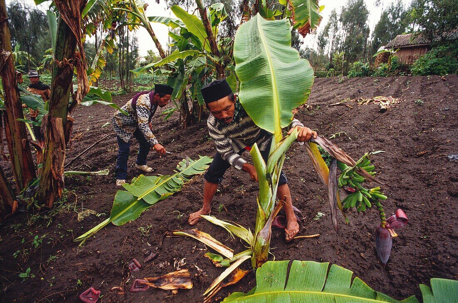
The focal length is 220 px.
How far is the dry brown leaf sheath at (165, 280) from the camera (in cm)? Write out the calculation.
Edges: (145, 281), (191, 279)
True size ~ 36.8 cm
Apparent size = sqrt((191 - 145)**2 + (281 - 279)**2) = 46 px
Depth = focal length * true size / apparent size = 220 * 36.8 / 46 = 176.0 cm
